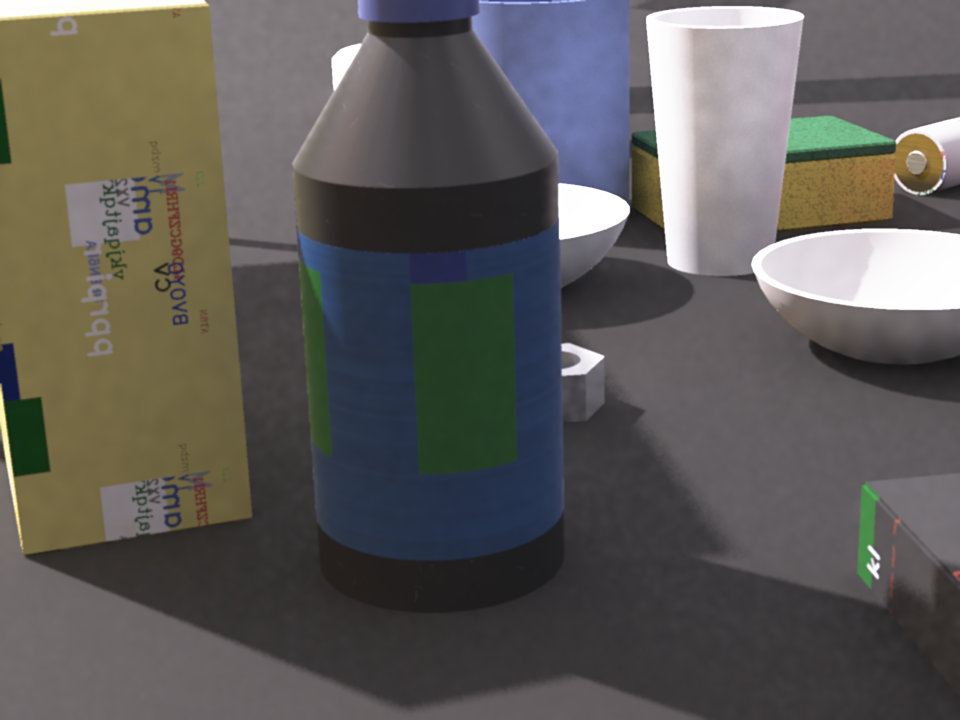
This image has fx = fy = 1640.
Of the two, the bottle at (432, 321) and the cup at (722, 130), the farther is the cup.
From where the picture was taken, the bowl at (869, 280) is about 646 millimeters away.
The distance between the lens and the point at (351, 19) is 1535 millimeters.
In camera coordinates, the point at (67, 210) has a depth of 437 millimeters.
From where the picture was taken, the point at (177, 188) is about 445 millimeters away.
